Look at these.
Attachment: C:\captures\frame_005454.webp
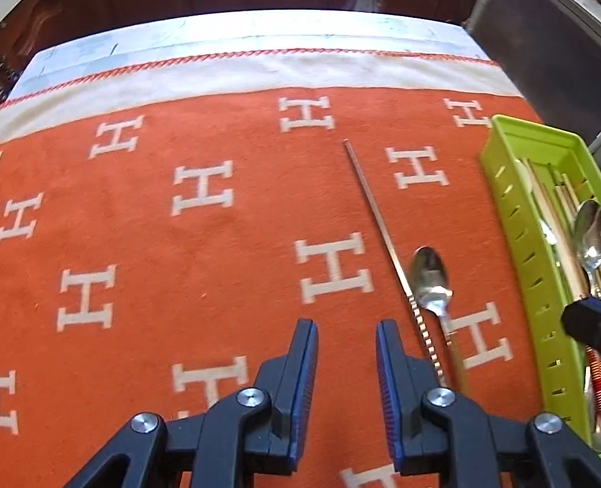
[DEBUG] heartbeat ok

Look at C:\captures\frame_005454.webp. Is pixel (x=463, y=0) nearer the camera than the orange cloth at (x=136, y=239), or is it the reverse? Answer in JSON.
{"estimate": "orange cloth at (x=136, y=239)"}
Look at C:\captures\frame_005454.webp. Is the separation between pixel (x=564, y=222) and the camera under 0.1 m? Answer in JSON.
{"estimate": false}
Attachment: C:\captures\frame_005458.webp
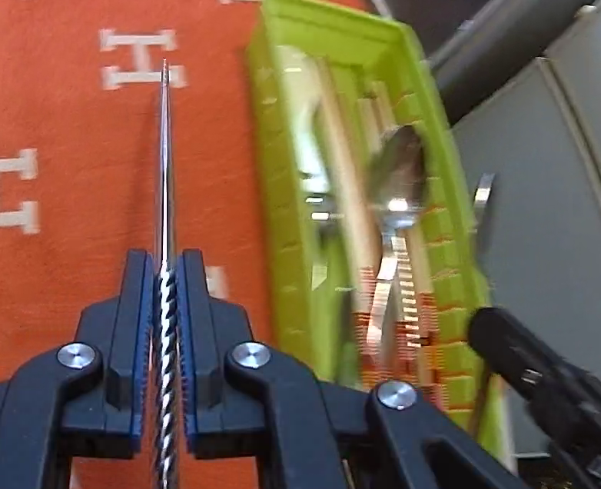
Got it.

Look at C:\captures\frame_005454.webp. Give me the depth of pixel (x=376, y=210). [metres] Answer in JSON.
{"estimate_m": 0.259}
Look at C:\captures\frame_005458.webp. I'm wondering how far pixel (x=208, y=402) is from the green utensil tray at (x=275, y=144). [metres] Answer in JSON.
{"estimate_m": 0.188}
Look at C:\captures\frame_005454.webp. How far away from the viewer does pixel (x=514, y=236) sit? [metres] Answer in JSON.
{"estimate_m": 0.245}
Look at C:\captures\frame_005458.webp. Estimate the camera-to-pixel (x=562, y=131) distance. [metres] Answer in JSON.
{"estimate_m": 0.572}
